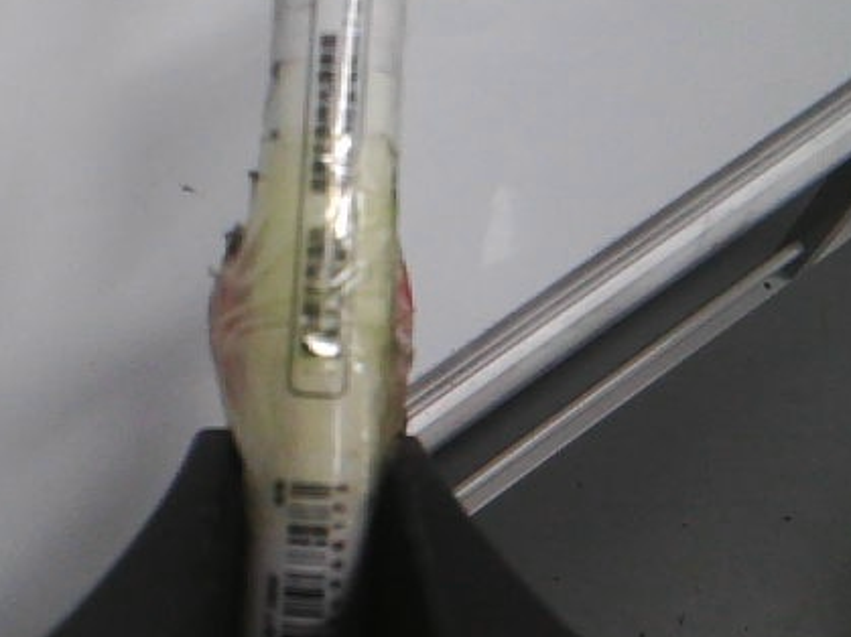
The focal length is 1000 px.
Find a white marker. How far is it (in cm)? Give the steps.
Pixel: (311, 309)
Endpoints: (233, 245), (399, 247)
Size in pixels = √((399 − 233)² + (247 − 245)²) = 166 px
Actual size ≈ 1.8 cm
Depth = focal length × actual size ÷ size in pixels = 1000 × 1.8 ÷ 166 = 10.8 cm
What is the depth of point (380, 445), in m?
0.102
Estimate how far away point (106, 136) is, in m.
0.178
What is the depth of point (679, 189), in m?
0.245
